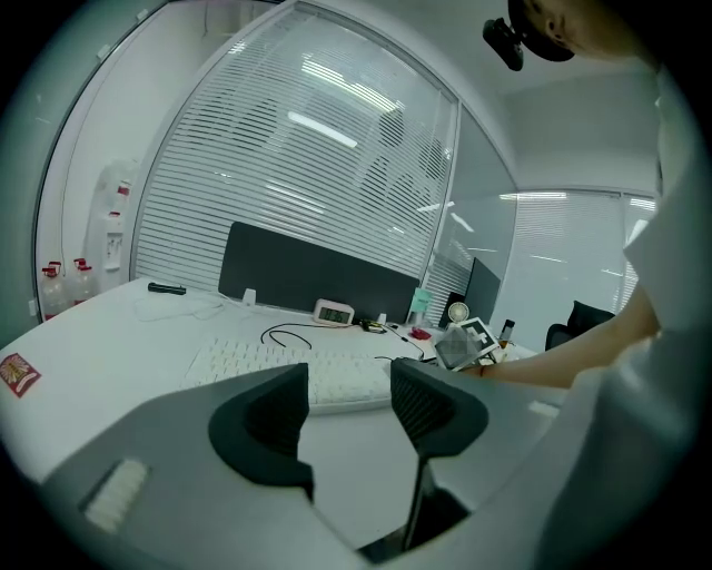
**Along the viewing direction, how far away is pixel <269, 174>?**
476 mm.

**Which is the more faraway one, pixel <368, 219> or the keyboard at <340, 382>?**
Pixel <368, 219>.

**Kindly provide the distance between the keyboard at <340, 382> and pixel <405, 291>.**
573 mm.

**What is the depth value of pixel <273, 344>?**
356 mm.

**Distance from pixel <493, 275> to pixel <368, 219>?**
994 mm.

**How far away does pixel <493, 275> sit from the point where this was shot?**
986 mm.

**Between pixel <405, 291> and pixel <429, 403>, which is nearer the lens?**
Pixel <429, 403>.

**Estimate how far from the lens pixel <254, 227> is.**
449 mm.

